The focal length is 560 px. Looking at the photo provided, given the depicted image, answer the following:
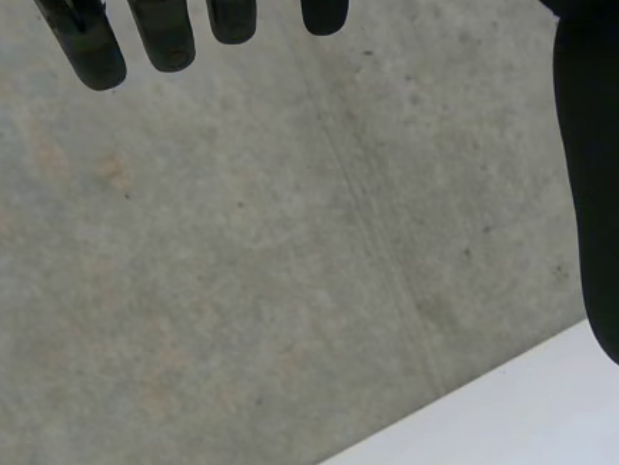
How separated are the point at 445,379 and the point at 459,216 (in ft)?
0.67

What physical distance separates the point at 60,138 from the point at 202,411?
33.6 centimetres

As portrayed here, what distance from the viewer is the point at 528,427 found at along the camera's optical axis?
21.74 inches

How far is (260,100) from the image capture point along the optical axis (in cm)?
64.9

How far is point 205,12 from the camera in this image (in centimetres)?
63.7

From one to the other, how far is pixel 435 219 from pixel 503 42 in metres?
0.24

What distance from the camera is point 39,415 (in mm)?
609

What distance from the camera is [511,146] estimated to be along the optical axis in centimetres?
70.4

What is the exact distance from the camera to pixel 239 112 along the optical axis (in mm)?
645

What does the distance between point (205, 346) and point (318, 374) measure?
0.14 m

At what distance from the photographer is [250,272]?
0.65 meters

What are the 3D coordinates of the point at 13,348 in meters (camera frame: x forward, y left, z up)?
(0.605, 0.310, -0.122)

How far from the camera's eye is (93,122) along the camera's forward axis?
61.9 cm

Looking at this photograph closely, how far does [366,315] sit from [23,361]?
37.8 centimetres

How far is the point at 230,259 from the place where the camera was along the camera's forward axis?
643mm

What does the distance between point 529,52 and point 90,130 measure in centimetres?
54.0

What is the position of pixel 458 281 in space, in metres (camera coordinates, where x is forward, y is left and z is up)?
(0.692, -0.187, -0.061)

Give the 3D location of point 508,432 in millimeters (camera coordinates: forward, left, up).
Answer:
(556, -203, -204)
